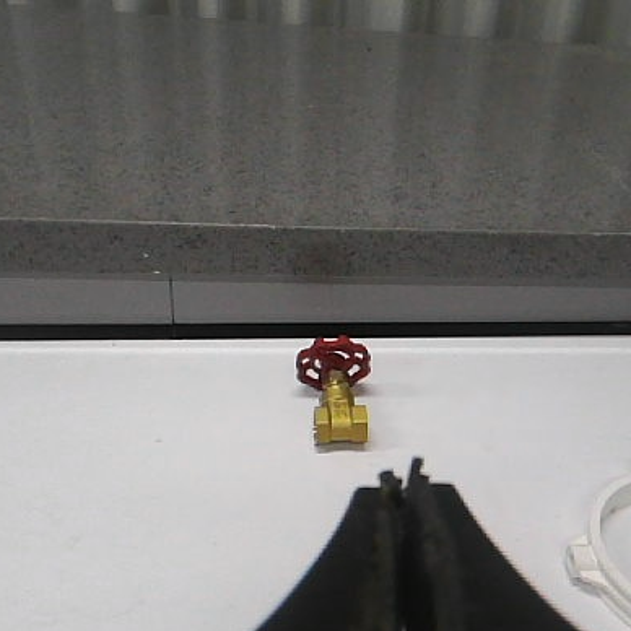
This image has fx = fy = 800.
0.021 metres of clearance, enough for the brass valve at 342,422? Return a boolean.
false
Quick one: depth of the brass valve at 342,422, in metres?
about 0.511 metres
